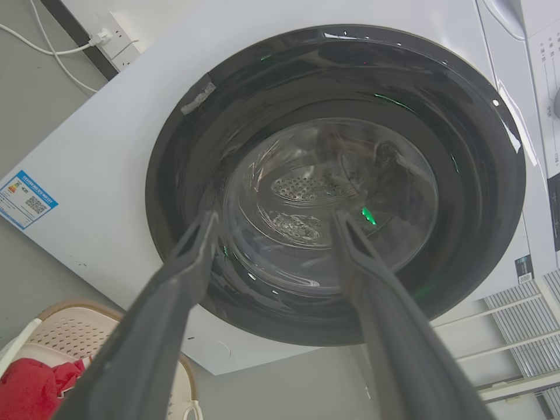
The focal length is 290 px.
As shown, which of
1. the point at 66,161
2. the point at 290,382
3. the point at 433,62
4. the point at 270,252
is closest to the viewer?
the point at 433,62

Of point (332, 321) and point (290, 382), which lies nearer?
point (332, 321)

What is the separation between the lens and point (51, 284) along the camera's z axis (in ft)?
1.67

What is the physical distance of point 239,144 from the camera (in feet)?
1.15

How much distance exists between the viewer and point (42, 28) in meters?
0.76

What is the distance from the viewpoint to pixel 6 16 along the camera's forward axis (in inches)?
26.34

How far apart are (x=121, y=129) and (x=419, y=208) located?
42.0 centimetres

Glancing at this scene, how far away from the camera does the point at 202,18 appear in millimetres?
284

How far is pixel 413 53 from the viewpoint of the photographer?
274 millimetres

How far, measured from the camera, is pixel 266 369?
93.0cm

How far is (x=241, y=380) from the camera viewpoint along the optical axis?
0.82 meters

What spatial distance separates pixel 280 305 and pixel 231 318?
0.289 ft

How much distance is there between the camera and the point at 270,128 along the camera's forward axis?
341 millimetres

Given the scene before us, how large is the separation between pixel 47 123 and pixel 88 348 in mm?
528

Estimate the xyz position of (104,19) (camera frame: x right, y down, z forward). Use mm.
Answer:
(-531, -576, 819)

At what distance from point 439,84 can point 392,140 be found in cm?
8.2

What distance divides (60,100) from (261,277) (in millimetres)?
710

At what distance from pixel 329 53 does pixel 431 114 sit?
0.441 ft

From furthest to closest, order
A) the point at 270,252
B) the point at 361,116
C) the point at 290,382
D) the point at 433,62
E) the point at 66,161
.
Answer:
the point at 290,382, the point at 270,252, the point at 66,161, the point at 361,116, the point at 433,62

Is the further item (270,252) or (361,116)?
(270,252)

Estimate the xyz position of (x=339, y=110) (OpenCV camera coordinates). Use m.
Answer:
(0.068, -0.115, 0.326)

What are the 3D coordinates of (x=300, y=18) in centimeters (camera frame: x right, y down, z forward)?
(2.0, -19.5, 28.1)
